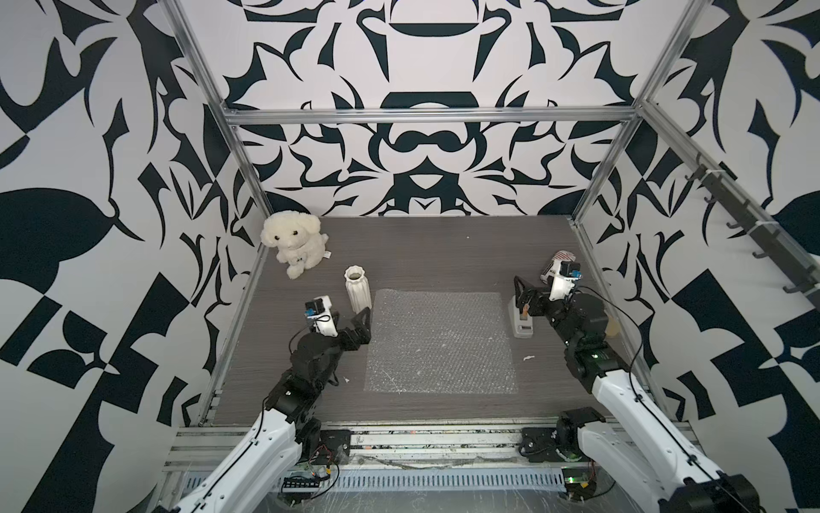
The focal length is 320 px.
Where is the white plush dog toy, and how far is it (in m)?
(297, 239), 0.949 m
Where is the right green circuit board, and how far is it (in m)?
(581, 481), 0.715 m
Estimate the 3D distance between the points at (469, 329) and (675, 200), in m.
0.627
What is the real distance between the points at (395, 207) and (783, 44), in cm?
101.4
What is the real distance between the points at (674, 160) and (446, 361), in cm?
76.1
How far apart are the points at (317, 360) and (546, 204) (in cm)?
100.3
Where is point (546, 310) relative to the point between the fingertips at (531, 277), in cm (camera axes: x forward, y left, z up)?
-9.5, 0.3, -6.5
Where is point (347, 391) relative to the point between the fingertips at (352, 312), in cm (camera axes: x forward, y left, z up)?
2.9, 2.0, -21.2
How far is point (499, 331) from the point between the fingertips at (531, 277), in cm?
21.5
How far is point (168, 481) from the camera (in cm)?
72.1
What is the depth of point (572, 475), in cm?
72.7
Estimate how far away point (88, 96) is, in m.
0.559
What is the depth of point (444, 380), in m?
0.852
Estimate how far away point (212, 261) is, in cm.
92.8
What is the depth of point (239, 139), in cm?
101.0
